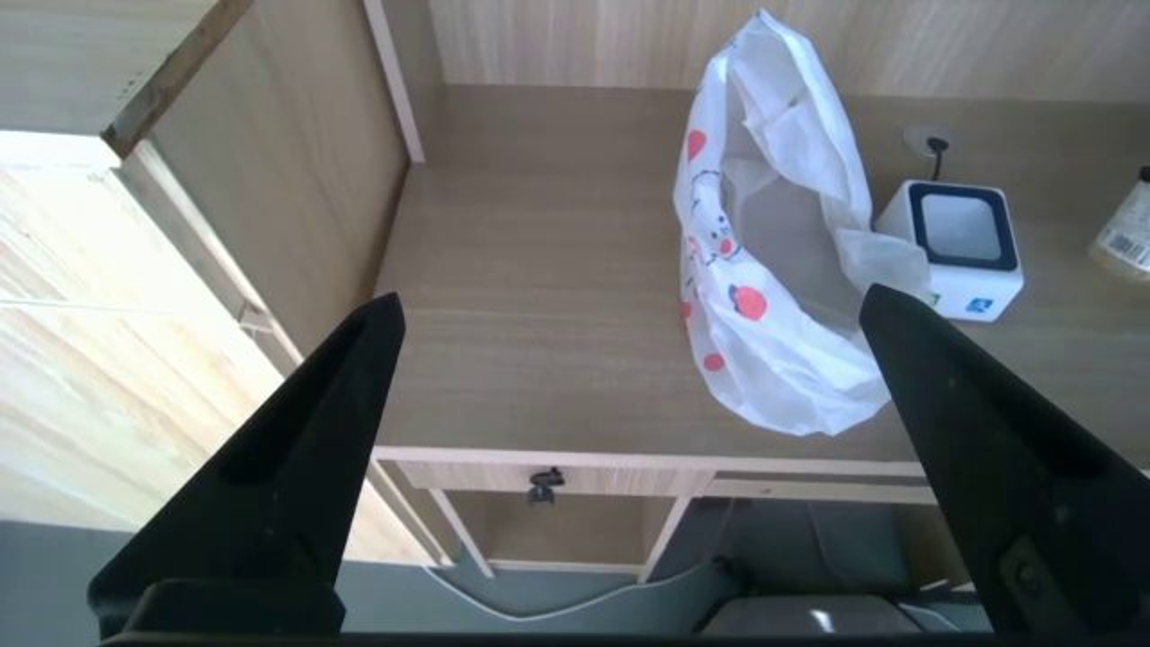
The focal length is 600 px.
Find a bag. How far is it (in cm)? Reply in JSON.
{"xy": [773, 198], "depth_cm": 61.0}
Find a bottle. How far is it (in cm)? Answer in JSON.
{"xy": [1120, 250], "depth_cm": 57.0}
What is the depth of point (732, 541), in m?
1.12
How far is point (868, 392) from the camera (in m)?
0.43
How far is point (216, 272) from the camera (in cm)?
37.2
